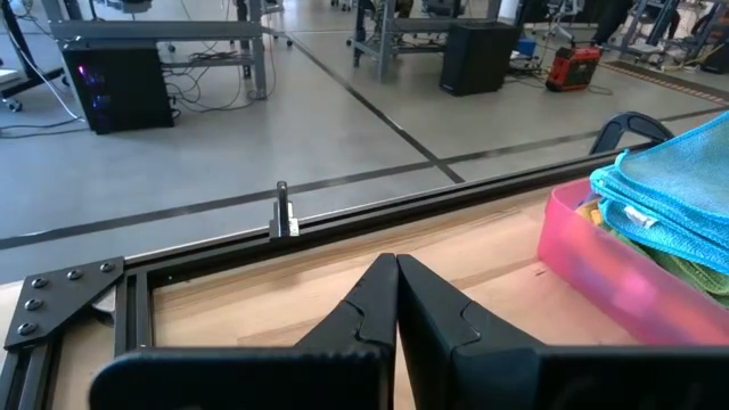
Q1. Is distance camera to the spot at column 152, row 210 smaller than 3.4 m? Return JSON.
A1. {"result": true}

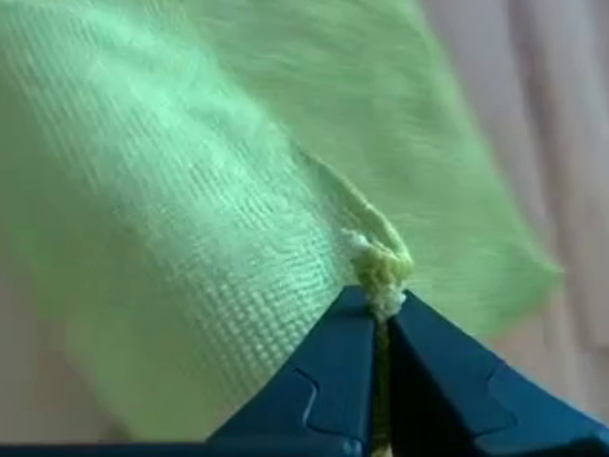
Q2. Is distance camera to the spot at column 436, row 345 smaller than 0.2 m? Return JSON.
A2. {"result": true}

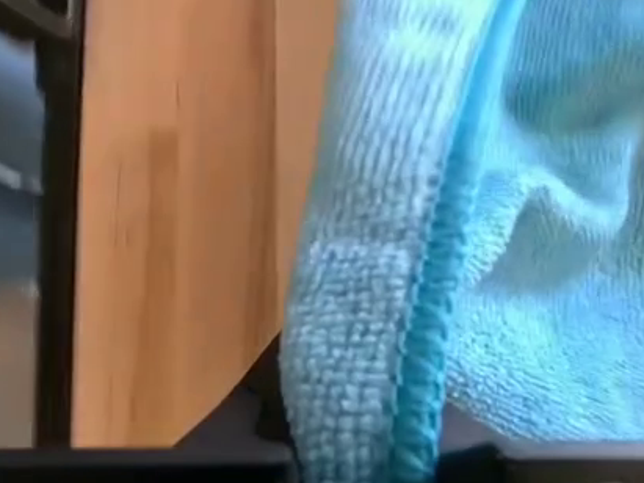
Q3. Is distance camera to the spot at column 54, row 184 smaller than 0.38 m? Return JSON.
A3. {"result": true}

